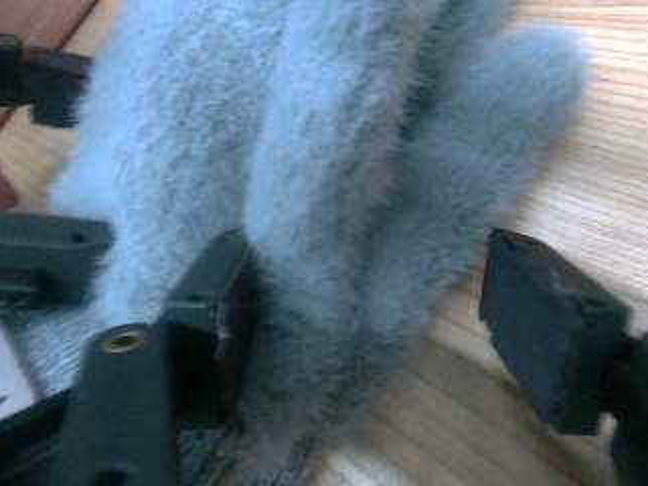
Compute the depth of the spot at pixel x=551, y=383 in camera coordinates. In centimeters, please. 7cm
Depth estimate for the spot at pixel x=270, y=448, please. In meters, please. 0.10m
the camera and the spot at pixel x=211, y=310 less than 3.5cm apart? No
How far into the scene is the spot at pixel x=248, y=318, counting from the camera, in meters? 0.09m
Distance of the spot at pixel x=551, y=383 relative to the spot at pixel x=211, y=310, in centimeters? 5cm
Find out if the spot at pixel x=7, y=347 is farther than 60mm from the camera Yes
